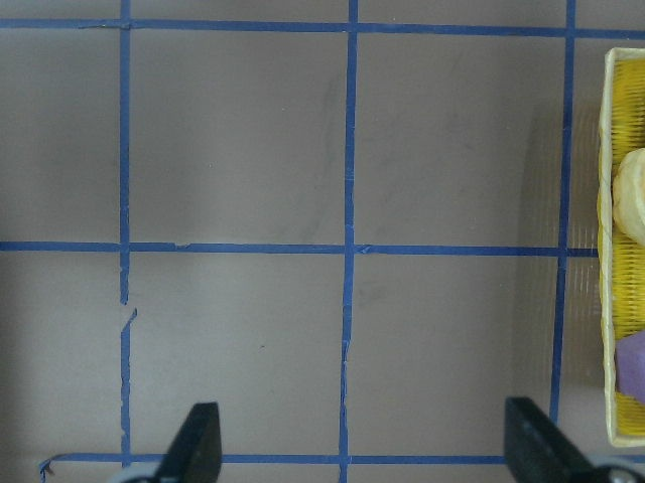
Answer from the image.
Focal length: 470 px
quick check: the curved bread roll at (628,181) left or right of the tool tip Right
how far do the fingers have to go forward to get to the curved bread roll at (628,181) Approximately 32.2 cm
